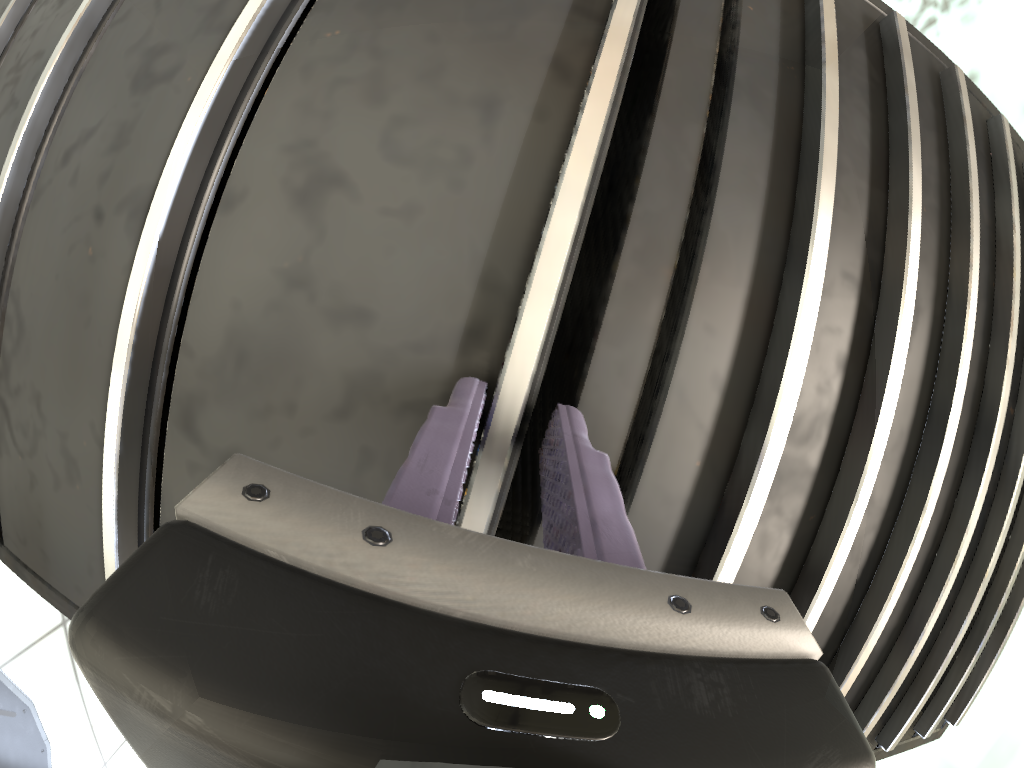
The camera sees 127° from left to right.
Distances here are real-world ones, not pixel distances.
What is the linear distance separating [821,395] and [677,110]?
0.162 m

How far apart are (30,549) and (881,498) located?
56.2cm

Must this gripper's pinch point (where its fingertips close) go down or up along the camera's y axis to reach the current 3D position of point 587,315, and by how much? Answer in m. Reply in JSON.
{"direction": "up", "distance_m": 0.049}

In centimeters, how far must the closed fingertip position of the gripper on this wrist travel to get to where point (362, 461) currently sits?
6.8

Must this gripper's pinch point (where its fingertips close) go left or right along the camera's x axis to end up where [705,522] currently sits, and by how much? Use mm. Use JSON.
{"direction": "right", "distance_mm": 91}

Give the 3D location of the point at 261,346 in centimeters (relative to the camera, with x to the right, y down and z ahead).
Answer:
(-11.2, -1.7, 18.5)

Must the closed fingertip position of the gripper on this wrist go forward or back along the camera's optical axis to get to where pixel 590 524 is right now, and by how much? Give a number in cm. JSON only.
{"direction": "back", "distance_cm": 7.9}

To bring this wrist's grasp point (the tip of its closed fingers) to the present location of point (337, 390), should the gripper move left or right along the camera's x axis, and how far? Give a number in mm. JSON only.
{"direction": "left", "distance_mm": 75}

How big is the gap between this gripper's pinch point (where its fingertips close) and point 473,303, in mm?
50

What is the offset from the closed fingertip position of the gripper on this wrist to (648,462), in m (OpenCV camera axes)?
(0.060, 0.021, 0.012)

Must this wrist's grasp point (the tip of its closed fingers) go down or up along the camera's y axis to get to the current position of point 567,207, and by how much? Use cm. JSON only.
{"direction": "up", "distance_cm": 8.1}

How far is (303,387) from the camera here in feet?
0.615

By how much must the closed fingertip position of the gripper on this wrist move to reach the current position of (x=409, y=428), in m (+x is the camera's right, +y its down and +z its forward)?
(-0.044, 0.005, 0.006)

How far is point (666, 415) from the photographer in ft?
0.643

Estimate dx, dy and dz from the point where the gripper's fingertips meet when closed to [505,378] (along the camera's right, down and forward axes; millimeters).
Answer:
(-3, -16, -15)

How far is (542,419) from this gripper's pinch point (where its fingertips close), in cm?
9.9

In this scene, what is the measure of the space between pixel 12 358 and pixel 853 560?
1.786ft

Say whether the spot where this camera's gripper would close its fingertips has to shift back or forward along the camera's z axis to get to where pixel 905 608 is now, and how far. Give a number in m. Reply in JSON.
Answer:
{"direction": "forward", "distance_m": 0.031}

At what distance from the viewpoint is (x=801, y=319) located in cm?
17.5

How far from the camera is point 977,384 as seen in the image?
207 millimetres
